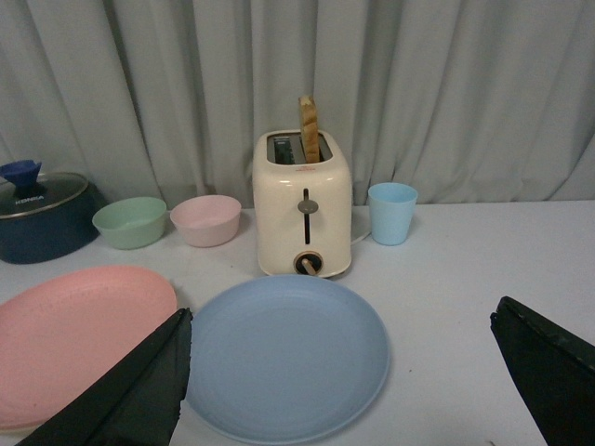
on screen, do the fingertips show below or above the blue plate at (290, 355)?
Above.
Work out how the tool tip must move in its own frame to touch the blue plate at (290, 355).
Left 1.7cm, down 25.7cm, forward 20.7cm.
